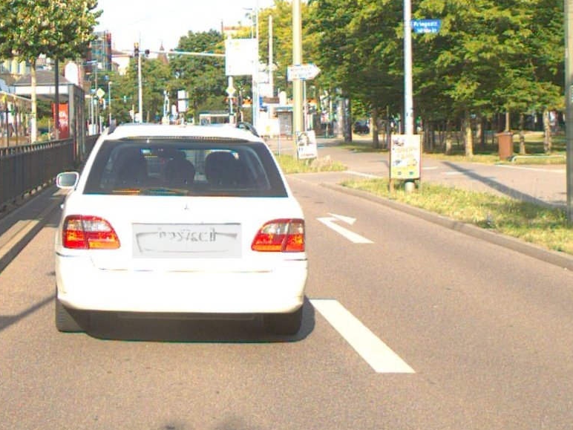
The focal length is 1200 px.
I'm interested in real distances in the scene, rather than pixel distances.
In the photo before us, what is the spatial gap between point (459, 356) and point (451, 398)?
1218mm

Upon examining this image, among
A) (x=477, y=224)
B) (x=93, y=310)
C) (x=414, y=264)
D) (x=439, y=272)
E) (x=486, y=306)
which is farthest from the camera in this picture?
(x=477, y=224)

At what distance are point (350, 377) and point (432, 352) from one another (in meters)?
1.11

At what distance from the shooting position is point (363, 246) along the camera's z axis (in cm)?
1510

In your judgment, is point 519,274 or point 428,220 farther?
point 428,220

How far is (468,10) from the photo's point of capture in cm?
4308

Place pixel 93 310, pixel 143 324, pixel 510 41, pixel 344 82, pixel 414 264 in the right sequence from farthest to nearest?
pixel 344 82 → pixel 510 41 → pixel 414 264 → pixel 143 324 → pixel 93 310

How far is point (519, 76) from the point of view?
47.8 m

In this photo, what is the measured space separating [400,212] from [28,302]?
11.7 metres

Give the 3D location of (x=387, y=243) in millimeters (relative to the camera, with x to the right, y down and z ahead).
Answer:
(1270, 330, 15602)

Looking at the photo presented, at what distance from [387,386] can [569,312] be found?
341cm

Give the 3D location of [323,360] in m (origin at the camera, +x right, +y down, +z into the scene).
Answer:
(0.23, 0.90, 8.01)

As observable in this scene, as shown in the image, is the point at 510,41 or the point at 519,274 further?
the point at 510,41

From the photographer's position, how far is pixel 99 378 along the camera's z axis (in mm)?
7213

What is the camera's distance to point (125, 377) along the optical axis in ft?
23.7

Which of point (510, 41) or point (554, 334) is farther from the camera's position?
point (510, 41)

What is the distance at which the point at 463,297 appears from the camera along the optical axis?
1096 centimetres

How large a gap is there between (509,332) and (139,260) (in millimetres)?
3026

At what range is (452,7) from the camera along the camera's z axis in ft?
146

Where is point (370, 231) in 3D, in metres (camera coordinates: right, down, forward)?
(1.17, 0.21, 17.22)

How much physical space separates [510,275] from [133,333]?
506cm

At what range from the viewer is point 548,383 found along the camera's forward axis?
744 centimetres

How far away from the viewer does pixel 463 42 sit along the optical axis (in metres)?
42.4
